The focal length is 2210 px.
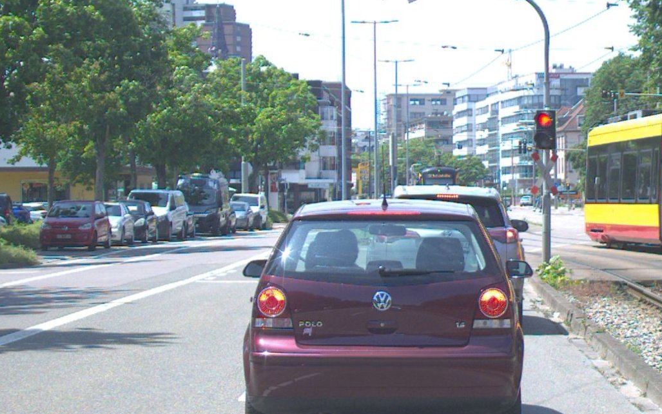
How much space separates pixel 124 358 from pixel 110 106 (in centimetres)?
5506

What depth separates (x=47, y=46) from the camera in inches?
2352

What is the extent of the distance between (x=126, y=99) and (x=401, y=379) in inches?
2508

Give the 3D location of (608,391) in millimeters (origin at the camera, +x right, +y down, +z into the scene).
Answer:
(2169, 1431, 17221)

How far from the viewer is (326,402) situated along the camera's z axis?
39.9 ft

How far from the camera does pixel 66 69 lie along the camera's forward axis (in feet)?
204

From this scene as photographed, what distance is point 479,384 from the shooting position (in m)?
12.2

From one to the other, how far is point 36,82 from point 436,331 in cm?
5112

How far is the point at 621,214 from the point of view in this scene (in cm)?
5887

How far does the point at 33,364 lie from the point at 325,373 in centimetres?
782

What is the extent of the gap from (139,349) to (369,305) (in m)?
9.21

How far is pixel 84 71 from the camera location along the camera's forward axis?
75183 millimetres

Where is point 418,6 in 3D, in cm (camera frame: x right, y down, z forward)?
(166, -376, 4178)

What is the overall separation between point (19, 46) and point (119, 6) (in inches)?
188

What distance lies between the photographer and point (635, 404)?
635 inches

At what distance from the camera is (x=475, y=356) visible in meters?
12.1

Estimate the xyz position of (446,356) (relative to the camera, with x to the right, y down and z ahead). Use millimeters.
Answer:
(626, 810, 12005)

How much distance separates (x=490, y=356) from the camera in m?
12.1
